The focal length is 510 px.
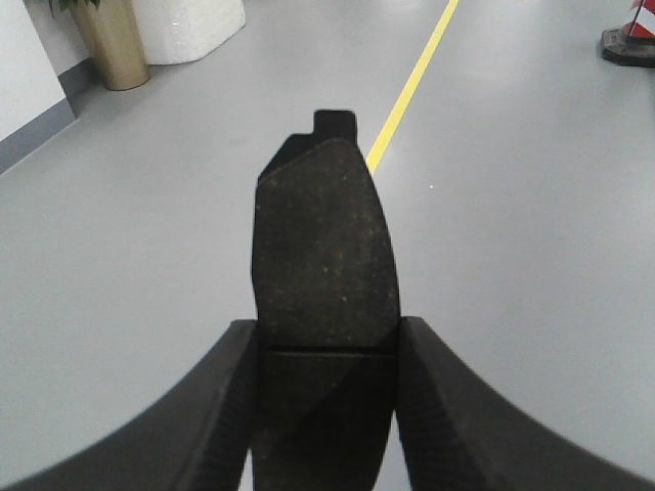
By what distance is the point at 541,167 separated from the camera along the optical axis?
5.869 feet

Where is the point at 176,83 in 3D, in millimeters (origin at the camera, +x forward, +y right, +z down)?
(2588, -761, -745)

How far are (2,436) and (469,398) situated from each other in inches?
55.94

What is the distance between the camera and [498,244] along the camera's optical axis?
59.76 inches

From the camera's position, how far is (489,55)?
2511mm

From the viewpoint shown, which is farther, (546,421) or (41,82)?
(41,82)

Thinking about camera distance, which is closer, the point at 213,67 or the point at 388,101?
the point at 388,101

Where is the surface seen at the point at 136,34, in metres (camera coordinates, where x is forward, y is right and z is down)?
(2.530, -0.941, -0.972)

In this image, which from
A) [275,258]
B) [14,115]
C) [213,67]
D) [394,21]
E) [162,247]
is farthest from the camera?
[394,21]

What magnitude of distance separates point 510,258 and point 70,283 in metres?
1.32

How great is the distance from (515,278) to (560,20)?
2007mm

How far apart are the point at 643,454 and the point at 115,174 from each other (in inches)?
74.33

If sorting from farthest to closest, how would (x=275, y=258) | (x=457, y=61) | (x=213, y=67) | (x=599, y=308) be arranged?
(x=213, y=67)
(x=457, y=61)
(x=599, y=308)
(x=275, y=258)

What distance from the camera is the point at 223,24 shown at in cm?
291.8

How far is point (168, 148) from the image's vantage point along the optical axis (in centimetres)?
210.3

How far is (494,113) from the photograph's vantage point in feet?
6.87

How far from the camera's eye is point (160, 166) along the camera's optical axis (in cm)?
200.8

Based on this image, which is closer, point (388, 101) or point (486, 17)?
point (388, 101)

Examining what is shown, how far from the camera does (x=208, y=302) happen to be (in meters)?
1.44

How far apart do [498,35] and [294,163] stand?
291.0 centimetres

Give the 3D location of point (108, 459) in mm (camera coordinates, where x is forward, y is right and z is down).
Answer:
(77, -33, 35)

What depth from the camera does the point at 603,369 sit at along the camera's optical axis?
46.91 inches

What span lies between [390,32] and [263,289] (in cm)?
297.1
